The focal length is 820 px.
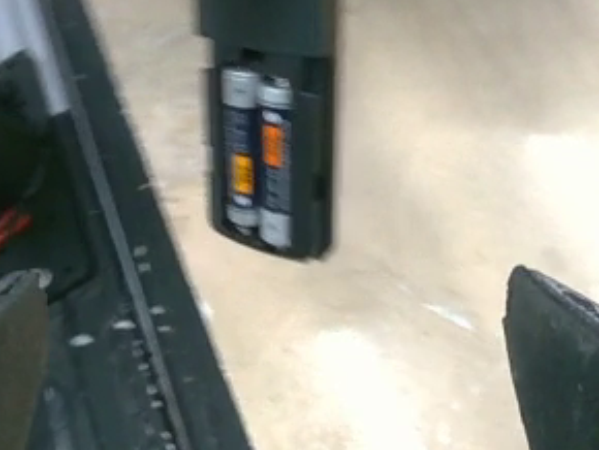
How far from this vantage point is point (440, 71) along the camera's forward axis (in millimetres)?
439

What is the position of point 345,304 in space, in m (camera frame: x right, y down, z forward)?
(0.023, 0.040, 0.414)

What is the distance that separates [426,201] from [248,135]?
9.26 inches

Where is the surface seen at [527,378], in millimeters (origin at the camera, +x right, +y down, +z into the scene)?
(39, 26, 140)

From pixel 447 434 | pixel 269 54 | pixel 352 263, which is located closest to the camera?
pixel 269 54

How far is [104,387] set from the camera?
1.476 ft

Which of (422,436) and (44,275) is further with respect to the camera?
(44,275)

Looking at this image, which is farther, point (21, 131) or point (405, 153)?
point (21, 131)

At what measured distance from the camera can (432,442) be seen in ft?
1.221

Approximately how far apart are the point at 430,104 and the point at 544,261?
10.7cm

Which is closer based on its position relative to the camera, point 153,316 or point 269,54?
point 269,54

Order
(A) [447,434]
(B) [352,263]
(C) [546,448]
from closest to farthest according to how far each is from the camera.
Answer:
(C) [546,448] → (A) [447,434] → (B) [352,263]

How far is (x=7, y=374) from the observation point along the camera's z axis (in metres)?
0.130

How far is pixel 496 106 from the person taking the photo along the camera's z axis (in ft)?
1.371

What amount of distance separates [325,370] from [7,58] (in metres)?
0.346

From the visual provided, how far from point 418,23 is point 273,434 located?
0.774 feet

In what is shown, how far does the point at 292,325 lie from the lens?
422 mm

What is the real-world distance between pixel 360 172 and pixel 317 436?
5.46 inches

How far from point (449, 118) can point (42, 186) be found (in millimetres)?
259

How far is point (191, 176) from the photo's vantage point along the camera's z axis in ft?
1.585

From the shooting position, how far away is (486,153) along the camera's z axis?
41.1cm

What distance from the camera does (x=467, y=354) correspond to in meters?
0.380

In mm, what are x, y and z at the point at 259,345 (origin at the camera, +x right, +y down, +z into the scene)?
(-21, 62, 425)
